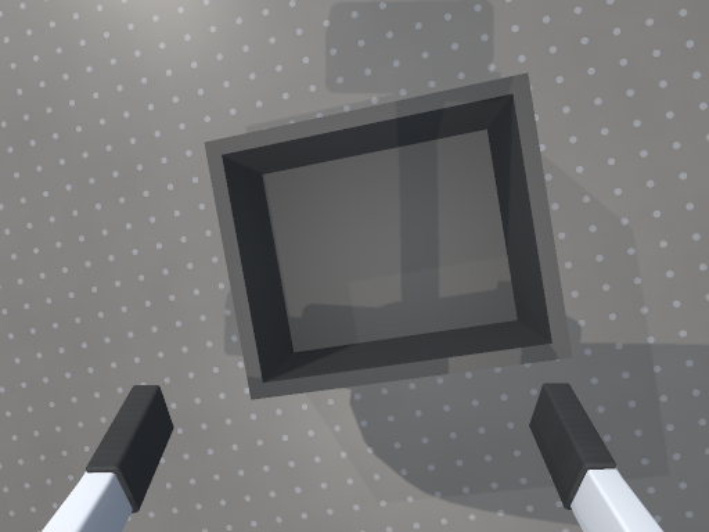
farther from camera (point (465, 337) vs point (184, 15)) ... Point (184, 15)
the tray at (391, 241) z distance from camera ... 18.1 centimeters
3D distance between the tray at (391, 241) and point (79, 4) ... 18.2 centimeters
nearest pick (point (470, 358), point (159, 183)) ... Point (470, 358)
